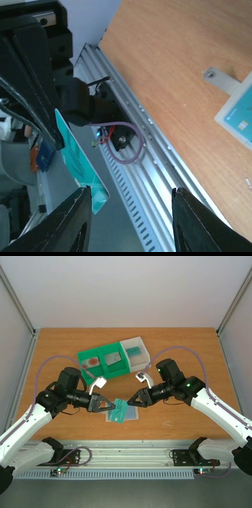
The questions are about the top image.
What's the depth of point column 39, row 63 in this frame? ~13.4 centimetres
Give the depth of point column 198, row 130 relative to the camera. ~32.5 centimetres
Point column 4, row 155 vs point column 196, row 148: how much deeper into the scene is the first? ~60.3 centimetres
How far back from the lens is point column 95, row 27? ~65.5 centimetres
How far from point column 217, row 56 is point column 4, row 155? ~94.7 centimetres
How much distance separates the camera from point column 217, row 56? ~31.7 centimetres
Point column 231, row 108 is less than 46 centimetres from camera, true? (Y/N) Y
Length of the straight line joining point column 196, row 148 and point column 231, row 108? ~8.0 centimetres
